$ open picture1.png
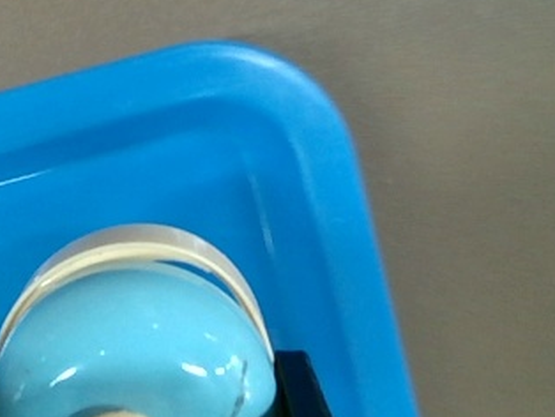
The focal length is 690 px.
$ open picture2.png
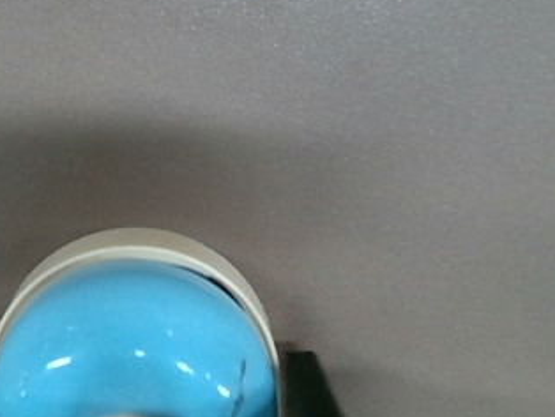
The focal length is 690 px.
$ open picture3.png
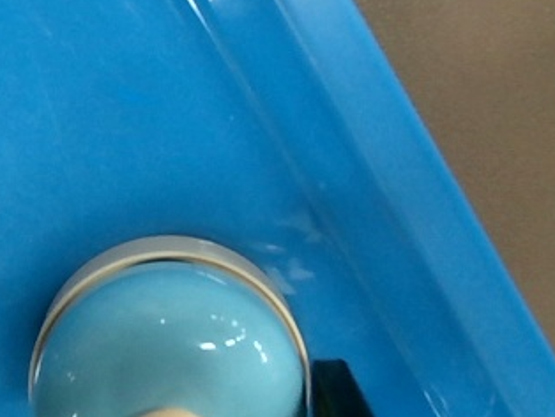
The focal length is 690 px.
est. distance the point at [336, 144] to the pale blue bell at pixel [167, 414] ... 62 millimetres.
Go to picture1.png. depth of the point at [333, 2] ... 197 millimetres.
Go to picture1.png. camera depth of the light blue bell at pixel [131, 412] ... 122 millimetres.
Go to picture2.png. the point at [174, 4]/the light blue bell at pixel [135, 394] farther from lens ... The point at [174, 4].
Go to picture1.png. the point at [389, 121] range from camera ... 207 millimetres.
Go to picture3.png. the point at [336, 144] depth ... 142 millimetres.
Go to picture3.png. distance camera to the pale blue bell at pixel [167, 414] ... 129 millimetres.
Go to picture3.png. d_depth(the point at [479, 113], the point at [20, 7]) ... 25 millimetres.
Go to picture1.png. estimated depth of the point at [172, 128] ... 185 millimetres.
